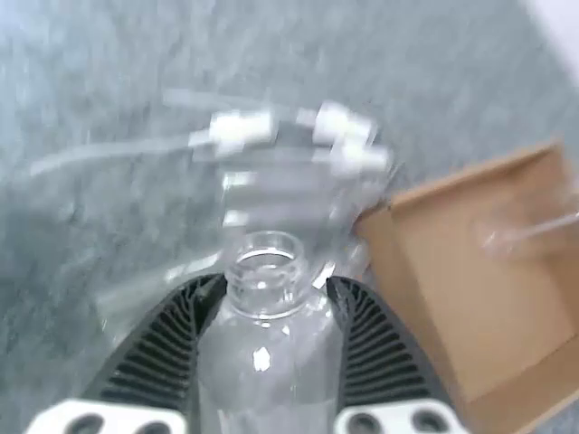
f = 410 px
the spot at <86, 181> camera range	0.278 m
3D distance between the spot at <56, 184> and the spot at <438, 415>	0.276 m
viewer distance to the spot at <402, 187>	0.391 m
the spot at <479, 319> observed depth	0.389 m
